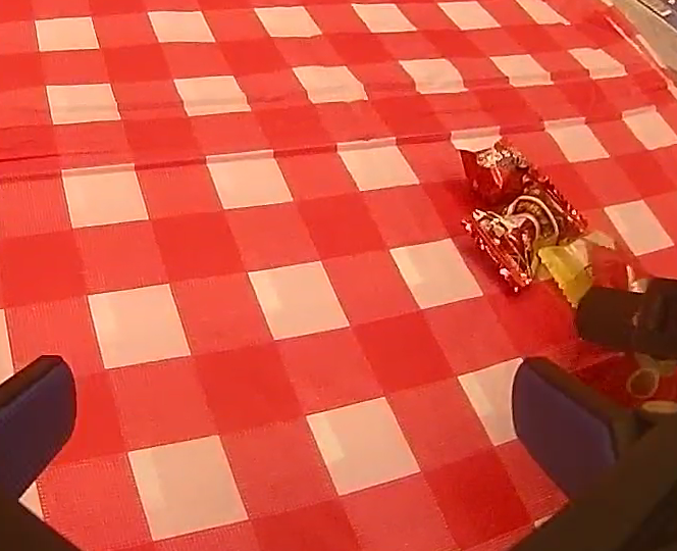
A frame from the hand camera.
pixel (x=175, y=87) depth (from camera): 313 millimeters
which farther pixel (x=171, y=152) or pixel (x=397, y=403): Pixel (x=171, y=152)
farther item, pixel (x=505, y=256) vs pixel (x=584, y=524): Pixel (x=505, y=256)
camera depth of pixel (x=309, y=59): 349 millimeters
